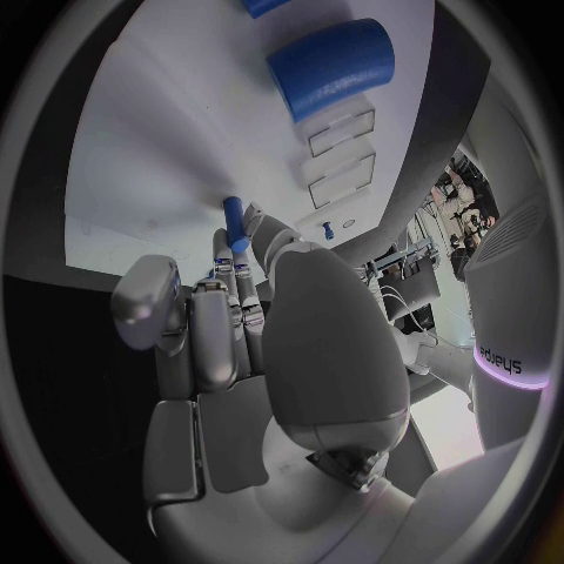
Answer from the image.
I'd like the distance from the camera to point (199, 133). Measure in centimetres. Tell me briefly. 8 centimetres, roughly.
How far back from point (228, 240) is point (409, 267) along the optical axis (centimetres)? Tell me briefly. 101 centimetres farther.
Give me the direct distance from point (404, 209) to point (409, 267). Measure in centimetres. Tell me briefly. The distance is about 124 centimetres.
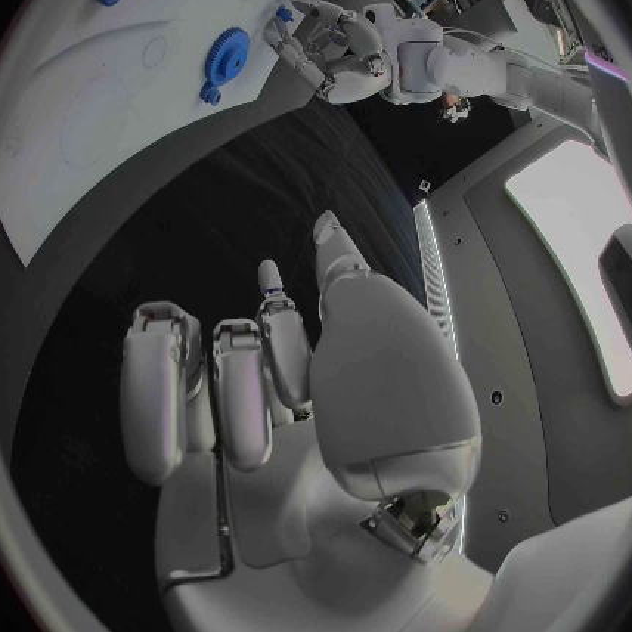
I'd like the distance from the camera to point (421, 197). Measure in centimetres. Tell me briefly. 250 centimetres, roughly.
Give me the direct distance from point (442, 152) to point (443, 132). Measure in centimetres. Tell me briefly. The distance is about 24 centimetres.
